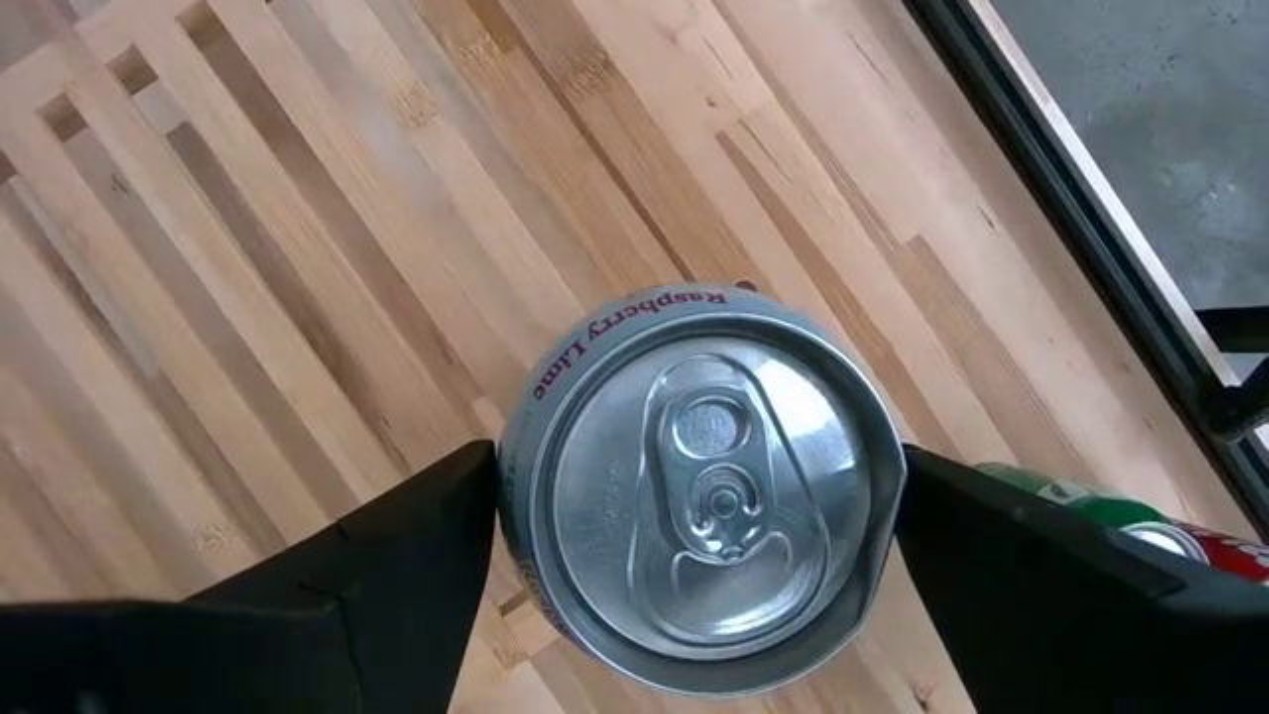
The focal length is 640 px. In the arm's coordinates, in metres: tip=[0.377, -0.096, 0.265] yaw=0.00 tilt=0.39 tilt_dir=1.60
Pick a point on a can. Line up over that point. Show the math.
Can: pixel (698, 494)
Spot straight below the gripper: (709, 465)
Gap right in the picture ≈ -0.002 m
Gap up in the picture ≈ -0.002 m
Picture right, in the arm's axes = (cos(yaw), sin(yaw)) = (cos(0.00), sin(0.00)) = (1.000, 0.000)
Picture up, in the arm's axes = (-sin(yaw), cos(yaw)) = (0.000, 1.000)
Move = gap right × picture right + gap up × picture up = -0.002 × (1.000, 0.000) + (-0.002) × (0.000, 1.000) = (-0.002, -0.002) m
Goal = tip + move = (0.377, -0.096) + (-0.002, -0.002) = (0.375, -0.098) m
Distance to move = √((-0.002)² + (-0.002)²) = 0.003 m
Lined up already (within 0.02 m)? 0.003 < 0.02, so yes
